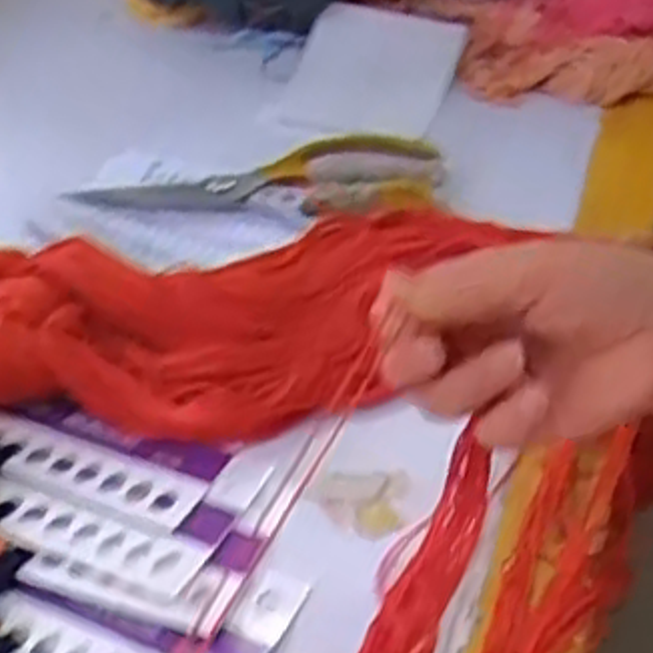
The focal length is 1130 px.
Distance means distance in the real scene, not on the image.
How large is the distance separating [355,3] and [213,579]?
48.1 cm

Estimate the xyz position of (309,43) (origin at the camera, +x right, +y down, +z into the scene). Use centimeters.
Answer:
(-1.2, -20.6, 81.4)

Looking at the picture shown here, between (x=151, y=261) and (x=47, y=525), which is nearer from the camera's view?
(x=47, y=525)

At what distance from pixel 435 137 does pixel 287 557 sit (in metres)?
0.41

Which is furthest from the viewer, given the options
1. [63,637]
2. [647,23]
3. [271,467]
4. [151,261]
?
[647,23]

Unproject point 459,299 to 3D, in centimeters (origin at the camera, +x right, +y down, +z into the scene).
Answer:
(4.7, -1.0, 39.9)

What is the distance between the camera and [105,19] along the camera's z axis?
862mm

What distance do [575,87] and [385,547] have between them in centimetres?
41.4

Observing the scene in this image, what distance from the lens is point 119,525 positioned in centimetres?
49.3

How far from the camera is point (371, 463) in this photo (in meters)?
0.53

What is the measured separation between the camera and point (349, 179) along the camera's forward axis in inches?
26.26

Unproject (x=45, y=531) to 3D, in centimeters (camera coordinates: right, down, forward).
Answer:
(-11.9, 8.7, 49.1)

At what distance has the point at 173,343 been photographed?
1.788 feet

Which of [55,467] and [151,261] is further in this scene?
[151,261]

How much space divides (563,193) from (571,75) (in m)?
0.09

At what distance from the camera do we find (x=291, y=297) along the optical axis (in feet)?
1.89

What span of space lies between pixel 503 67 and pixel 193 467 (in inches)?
16.02

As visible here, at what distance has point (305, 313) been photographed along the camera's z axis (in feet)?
1.85

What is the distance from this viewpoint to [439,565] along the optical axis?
18.41 inches

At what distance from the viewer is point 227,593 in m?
0.46

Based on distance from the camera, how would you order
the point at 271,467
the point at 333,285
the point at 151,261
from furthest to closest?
the point at 151,261 → the point at 333,285 → the point at 271,467

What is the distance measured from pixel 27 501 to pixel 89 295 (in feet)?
0.34
